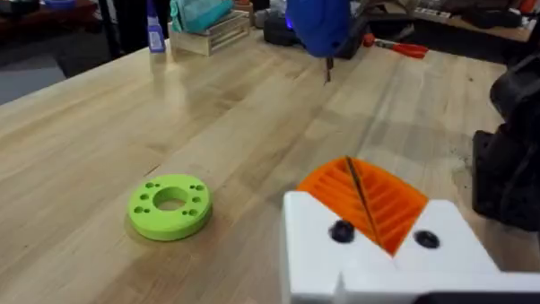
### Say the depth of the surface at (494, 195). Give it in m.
Around 0.415m

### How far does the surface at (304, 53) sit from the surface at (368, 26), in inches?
Around 9.0in

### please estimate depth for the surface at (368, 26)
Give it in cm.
Around 89.3cm

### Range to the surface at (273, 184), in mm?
Around 424mm

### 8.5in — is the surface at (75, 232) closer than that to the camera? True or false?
False

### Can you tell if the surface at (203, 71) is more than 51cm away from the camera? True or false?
True

